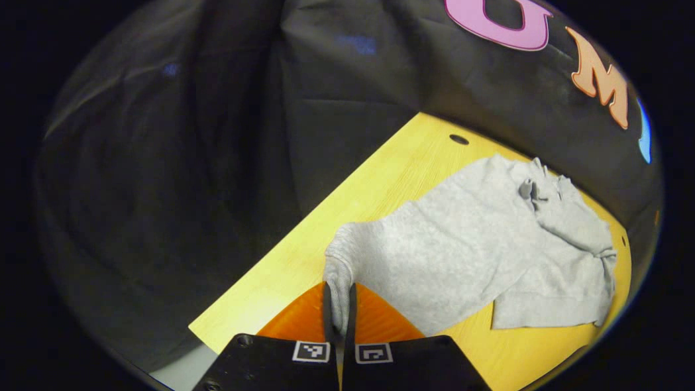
[request] Farther one, the point at (x=452, y=191) or the point at (x=389, y=162)?
[reply] the point at (x=389, y=162)
[request] What depth would a depth sensor at the camera report for the point at (x=187, y=111) in inches?
[reply] 11 in
[request] Depth estimate for the point at (x=425, y=264), please. Measure in inches.
[reply] 7 in
[request] If you stretched a string from the point at (x=389, y=162) straight to the point at (x=425, y=264), how long would it be in inches?
[reply] 9 in
[request] the depth at the point at (x=456, y=132) in inches?
[reply] 20 in
[request] Need the closer of the point at (x=219, y=217) and the point at (x=503, y=171) to the camera.
[reply] the point at (x=503, y=171)
